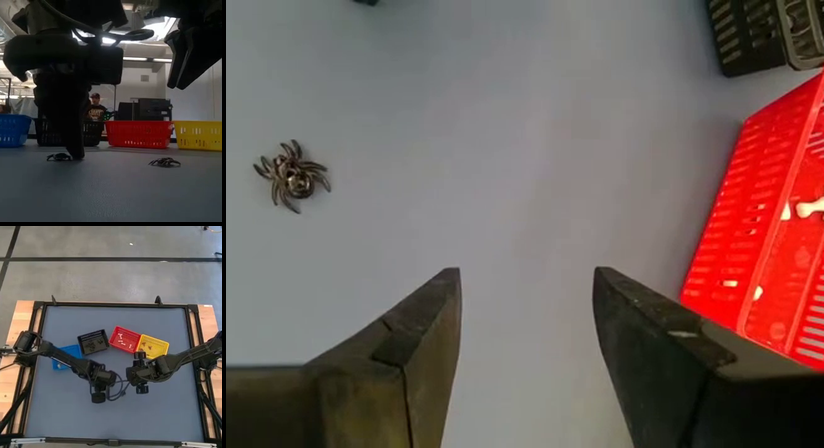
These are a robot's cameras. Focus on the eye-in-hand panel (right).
tool-frame planar end effector move to the dark spider located at (291, 177): left: 10.4 cm and up: 1.0 cm
the cream bone located at (819, 203) distance from fingertips: 25.1 cm
the red basket located at (791, 260) horizontal offset from tool tip: right: 18.0 cm
approach-axis distance from the gripper tips to the dark spider located at (291, 177): 8.7 cm
